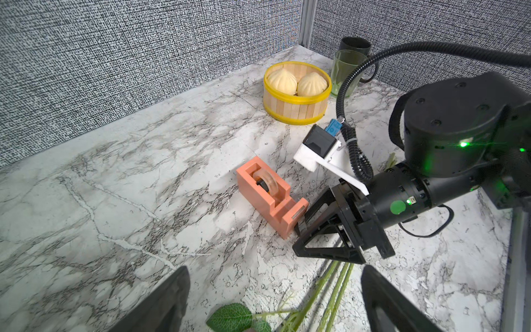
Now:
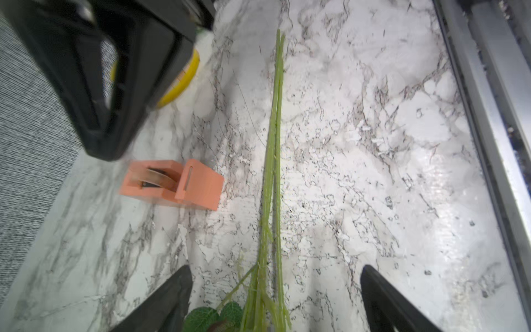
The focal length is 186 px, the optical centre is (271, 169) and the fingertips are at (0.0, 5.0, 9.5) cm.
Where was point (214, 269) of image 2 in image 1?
[261, 282]
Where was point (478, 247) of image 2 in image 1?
out of view
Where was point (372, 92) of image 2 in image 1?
[440, 264]
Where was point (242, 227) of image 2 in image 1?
[298, 271]
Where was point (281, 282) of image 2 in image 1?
out of view
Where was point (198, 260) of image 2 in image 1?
[251, 264]
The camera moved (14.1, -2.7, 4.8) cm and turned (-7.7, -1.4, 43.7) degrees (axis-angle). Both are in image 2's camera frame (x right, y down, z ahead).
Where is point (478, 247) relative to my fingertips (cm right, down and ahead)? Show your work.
In image 1: out of view, so can't triangulate
Estimated depth ≈ 13.9 cm
Right of the camera ≈ 15.5 cm
Down from the camera ≈ 5.5 cm
Offset = (right, down, depth) − fingertips = (15.5, 5.5, 13.9) − (0.0, 5.0, 9.5) = (15.5, 0.5, 4.4) cm
Is that point where the fingertips would close? no
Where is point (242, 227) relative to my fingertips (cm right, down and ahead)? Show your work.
In image 1: (298, 271)
Lens distortion: small
Corrected for the turn = (298, 271) rotated by (7.7, 1.4, -43.7) degrees = (352, 198)
Shift in x = 352 − 242 = 110 px
Pixels from centre = 352 − 271 = 81 px
Depth = (focal length × move right − pixels from centre × move ahead) / shift = (186 × 14.1 − 81 × 4.8) / 110 = (2622.6 − 388.8) / 110 = 2233.8 / 110 = 20.3 cm
Right of the camera ≈ -3.2 cm
Down from the camera ≈ 5.9 cm
Offset = (right, down, depth) − fingertips = (-3.2, 5.9, 20.3) − (0.0, 5.0, 9.5) = (-3.2, 0.9, 10.8) cm
Is that point where the fingertips would close? no
